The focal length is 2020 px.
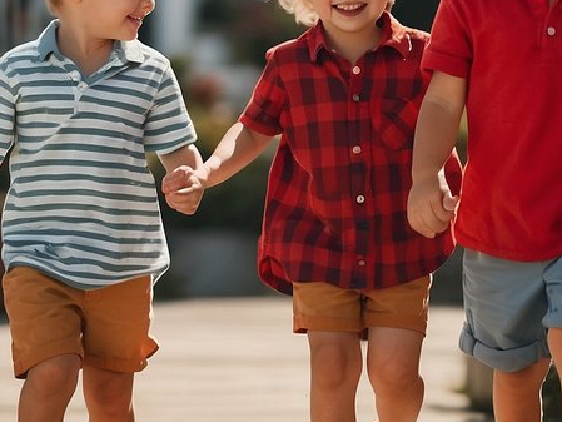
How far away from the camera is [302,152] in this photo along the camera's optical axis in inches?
189

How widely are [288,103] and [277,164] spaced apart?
17 cm

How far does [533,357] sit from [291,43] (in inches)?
38.6

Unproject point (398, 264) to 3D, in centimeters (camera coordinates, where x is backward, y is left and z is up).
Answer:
(-474, -28, -13)

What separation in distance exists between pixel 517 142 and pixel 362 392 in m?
3.25

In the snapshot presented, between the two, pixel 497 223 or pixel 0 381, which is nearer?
pixel 497 223

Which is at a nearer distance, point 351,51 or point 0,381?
point 351,51

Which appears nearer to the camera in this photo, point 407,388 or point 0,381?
point 407,388

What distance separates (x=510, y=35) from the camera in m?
4.58

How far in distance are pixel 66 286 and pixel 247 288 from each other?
24.7 feet

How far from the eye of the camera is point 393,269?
4.73 metres

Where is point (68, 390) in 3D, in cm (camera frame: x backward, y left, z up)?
(-469, 49, -42)

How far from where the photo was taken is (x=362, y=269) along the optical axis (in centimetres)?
472

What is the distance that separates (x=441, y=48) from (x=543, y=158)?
13.8 inches

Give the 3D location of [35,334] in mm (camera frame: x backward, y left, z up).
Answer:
(-4640, 565, -285)

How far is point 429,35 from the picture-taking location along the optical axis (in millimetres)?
4861

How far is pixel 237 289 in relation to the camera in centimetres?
1221

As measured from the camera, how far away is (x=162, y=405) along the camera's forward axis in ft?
24.2

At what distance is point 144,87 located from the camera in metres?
4.78

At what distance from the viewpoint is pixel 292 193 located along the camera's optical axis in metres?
4.86

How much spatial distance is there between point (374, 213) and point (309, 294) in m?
0.25
